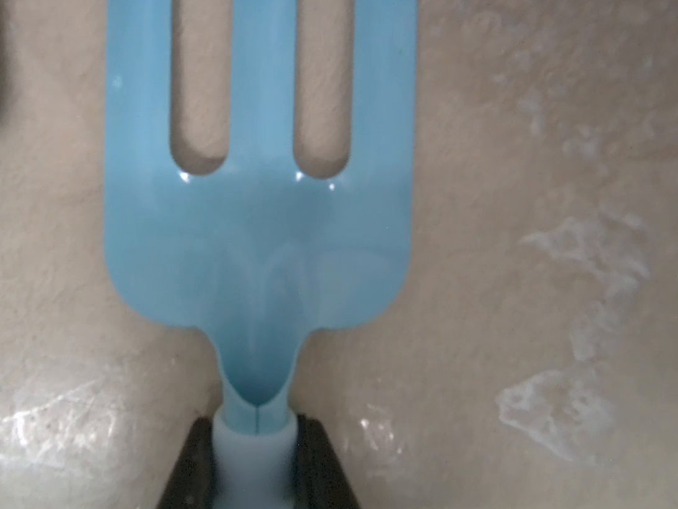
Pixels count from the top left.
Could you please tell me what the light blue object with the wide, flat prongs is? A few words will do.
A hand fork for gardening
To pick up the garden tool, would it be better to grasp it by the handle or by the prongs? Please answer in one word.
Handle
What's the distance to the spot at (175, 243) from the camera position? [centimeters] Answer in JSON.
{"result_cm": 8.8}
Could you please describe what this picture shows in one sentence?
A light blue hand fork with three broad prongs lies on a beige, slightly shiny surface with whitish marks, with dark gripper fingers on either side of its handle at the bottom edge.
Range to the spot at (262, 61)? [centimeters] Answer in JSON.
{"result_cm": 8.6}
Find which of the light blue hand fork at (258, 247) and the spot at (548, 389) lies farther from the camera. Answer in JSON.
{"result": "spot at (548, 389)"}
